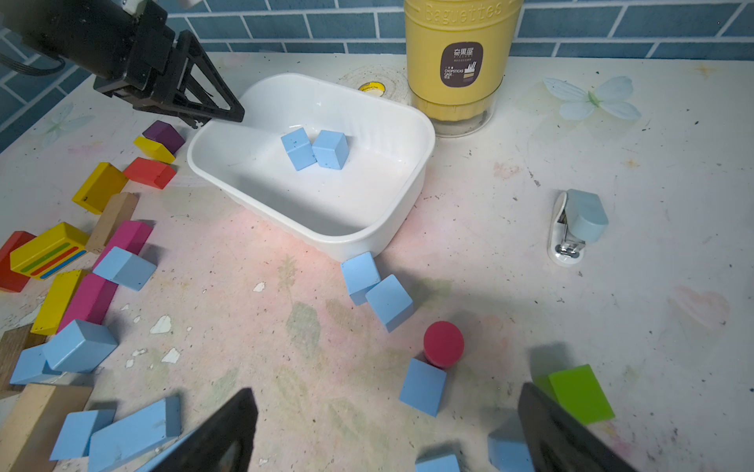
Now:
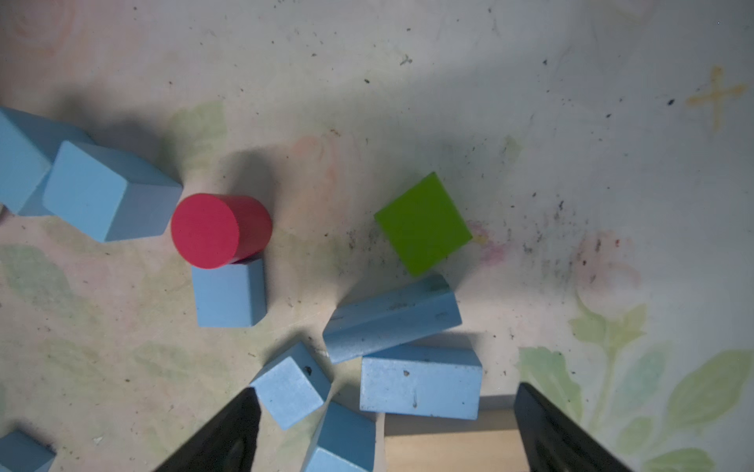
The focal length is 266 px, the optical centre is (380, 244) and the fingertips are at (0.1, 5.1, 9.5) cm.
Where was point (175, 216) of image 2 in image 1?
[430, 328]
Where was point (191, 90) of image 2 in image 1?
[437, 271]
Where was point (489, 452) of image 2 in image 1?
out of view
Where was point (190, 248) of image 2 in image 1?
[432, 348]
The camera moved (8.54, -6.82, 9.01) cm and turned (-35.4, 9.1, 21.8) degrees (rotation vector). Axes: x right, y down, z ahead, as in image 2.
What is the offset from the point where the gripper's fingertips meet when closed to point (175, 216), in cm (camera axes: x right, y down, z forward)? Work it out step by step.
Same point in image 1: (430, 328)
Lens distortion: small
Without the rotation = (430, 328) rotated by (35.4, -9.1, -21.8) degrees = (383, 145)
Disparity in x = 383 - 175 = 208 px
Pixels from centre = 383 - 380 = 3 px
Depth = (focal length · move right - pixels from centre · move ahead) / disparity = (266 · 8.54 - 3 · 9.01) / 208 = (2271.64 - 27.03) / 208 = 2244.61 / 208 = 10.8 cm
Right of the camera = (x - centre x) · depth / focal length = (175 - 380) · 10.8 / 266 = -8.3 cm
Down from the camera = (y - centre y) · depth / focal length = (216 - 244) · 10.8 / 266 = -1.1 cm
Offset = (right, down, depth) - fingertips = (-8.3, -1.1, 10.8) - (0.1, 5.1, 9.5) = (-8.4, -6.2, 1.3) cm
Is that point where the fingertips would close? no
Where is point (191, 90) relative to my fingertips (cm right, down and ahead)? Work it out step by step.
Same point in image 1: (437, 271)
Lens distortion: small
Without the rotation = (437, 271) rotated by (35.4, -9.1, -21.8) degrees = (371, 79)
Disparity in x = 371 - 191 = 180 px
Pixels from centre = 371 - 380 = -9 px
Depth = (focal length · move right - pixels from centre · move ahead) / disparity = (266 · 8.54 - (-9) · 9.01) / 180 = (2271.64 - (-81.09)) / 180 = 2352.73 / 180 = 13.1 cm
Right of the camera ≈ -9.4 cm
Down from the camera ≈ -7.1 cm
Offset = (right, down, depth) - fingertips = (-9.4, -7.1, 13.1) - (0.1, 5.1, 9.5) = (-9.5, -12.2, 3.6) cm
Is that point where the fingertips would close? no
